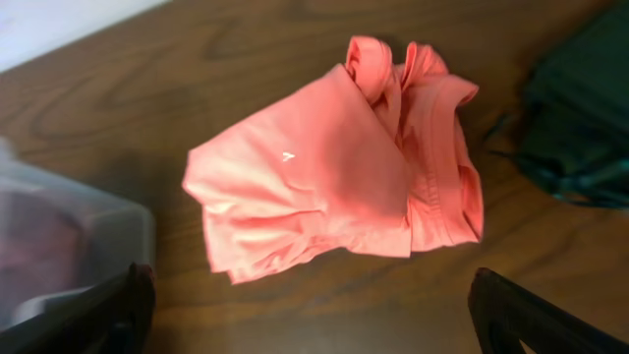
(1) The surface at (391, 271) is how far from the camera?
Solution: About 22.5 cm.
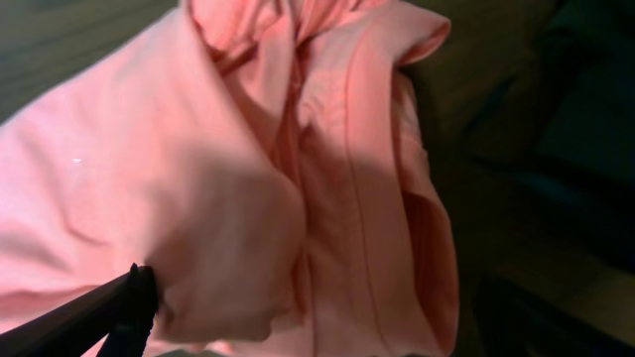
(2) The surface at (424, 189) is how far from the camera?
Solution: About 8.9 cm.
